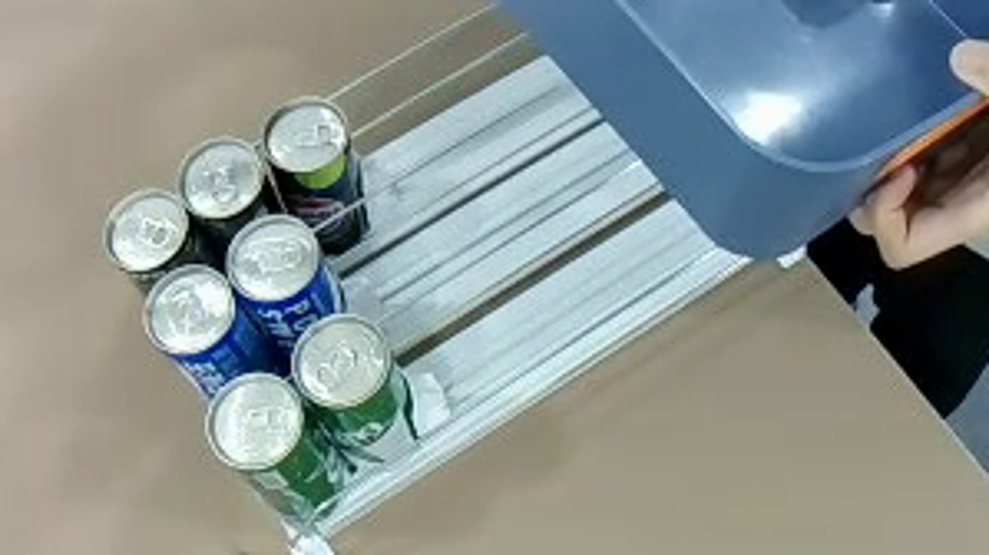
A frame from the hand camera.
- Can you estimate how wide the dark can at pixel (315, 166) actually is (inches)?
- ~2.1 in.
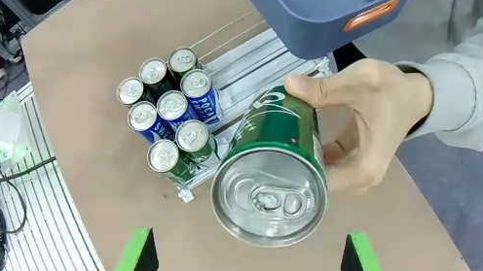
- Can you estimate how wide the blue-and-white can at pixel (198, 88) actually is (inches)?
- ~1.8 in.
